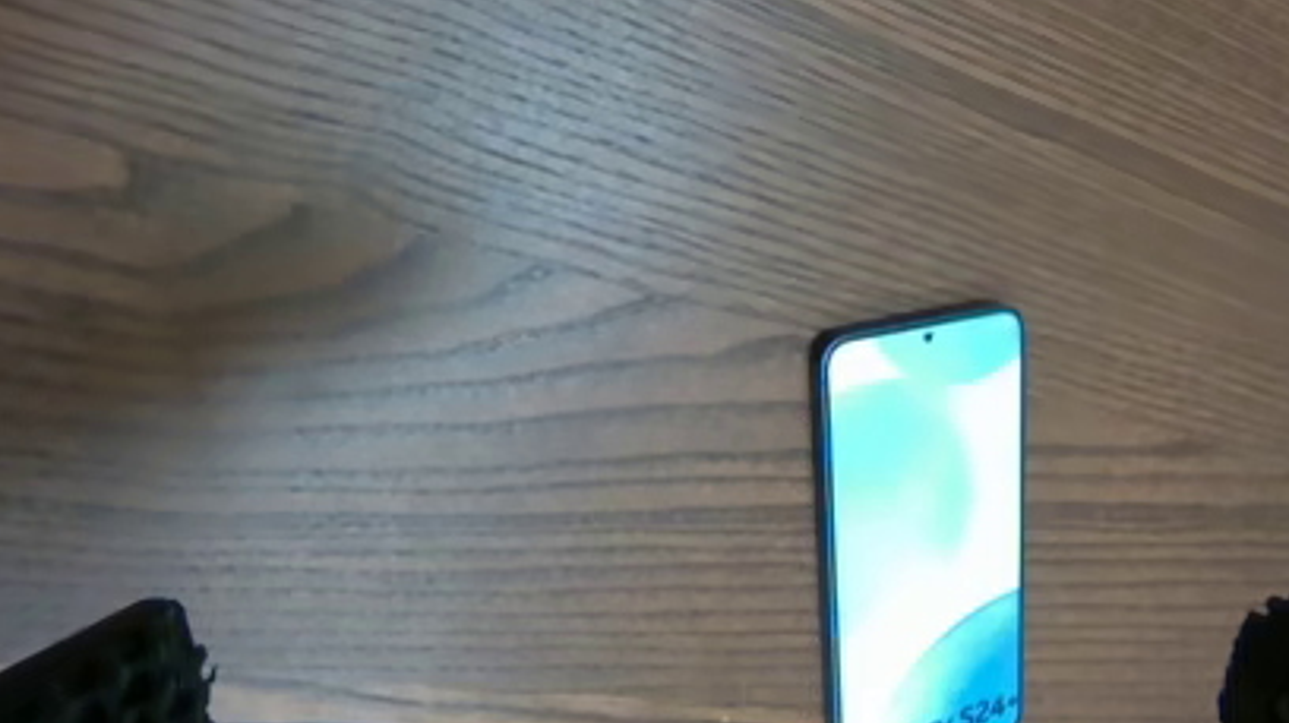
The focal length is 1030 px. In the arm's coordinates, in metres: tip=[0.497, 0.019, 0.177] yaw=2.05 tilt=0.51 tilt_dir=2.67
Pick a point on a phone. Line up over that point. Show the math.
Phone: pixel (917, 374)
Going straight down, the gripper lands at: (392, 319)
Offset right in the image ~ 0.154 m
Offset up in the image ~ -0.026 m
Image right, in the arm's axes = (cos(yaw), sin(yaw)) = (cos(2.05), sin(2.05)) = (-0.461, 0.887)
Image up, in the arm's axes = (-sin(yaw), cos(yaw)) = (-0.887, -0.461)
Move = offset right * image right + offset up * image up = 0.154 * (-0.461, 0.887) + (-0.026) * (-0.887, -0.461) = (-0.048, 0.149) m
New position = tip + move = (0.497, 0.019) + (-0.048, 0.149) = (0.449, 0.168) m
Distance to move = sqrt((-0.048)**2 + 0.149**2) = 0.157 m
Already lined up (within 0.02 m)? 0.157 >= 0.02, so no
